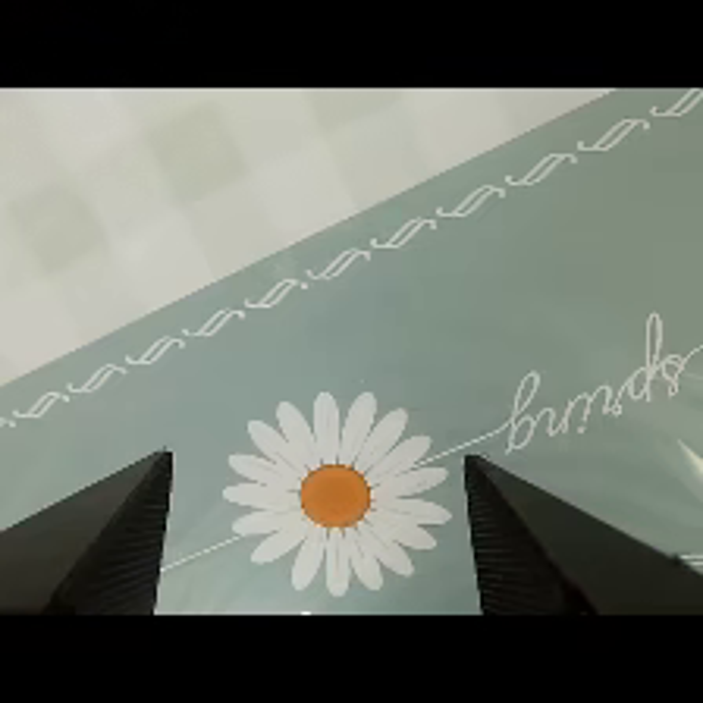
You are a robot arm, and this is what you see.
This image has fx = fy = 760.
[INFO] point [484, 422] depth value: 38.6 cm
[INFO] range point [428, 334] to point [262, 324]: 8.3 cm
[INFO] distance from camera to point [503, 315]: 37.0 cm
